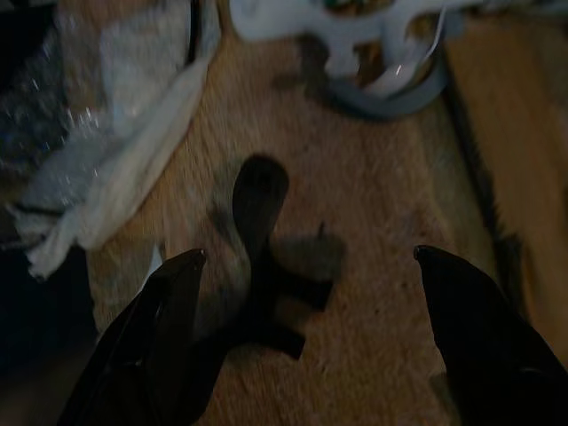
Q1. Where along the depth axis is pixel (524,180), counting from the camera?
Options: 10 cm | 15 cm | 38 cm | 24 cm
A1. 15 cm

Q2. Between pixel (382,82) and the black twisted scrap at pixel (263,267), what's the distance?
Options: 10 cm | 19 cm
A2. 10 cm

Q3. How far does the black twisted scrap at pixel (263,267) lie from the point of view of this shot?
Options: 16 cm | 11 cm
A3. 16 cm

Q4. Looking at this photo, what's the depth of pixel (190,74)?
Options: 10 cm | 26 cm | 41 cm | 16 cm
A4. 16 cm

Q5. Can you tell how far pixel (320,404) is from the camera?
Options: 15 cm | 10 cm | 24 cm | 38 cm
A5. 15 cm

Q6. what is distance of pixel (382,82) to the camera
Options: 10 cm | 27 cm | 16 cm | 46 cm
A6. 16 cm

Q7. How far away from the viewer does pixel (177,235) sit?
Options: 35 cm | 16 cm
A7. 16 cm

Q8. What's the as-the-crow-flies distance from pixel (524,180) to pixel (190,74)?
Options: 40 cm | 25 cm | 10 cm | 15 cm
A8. 15 cm

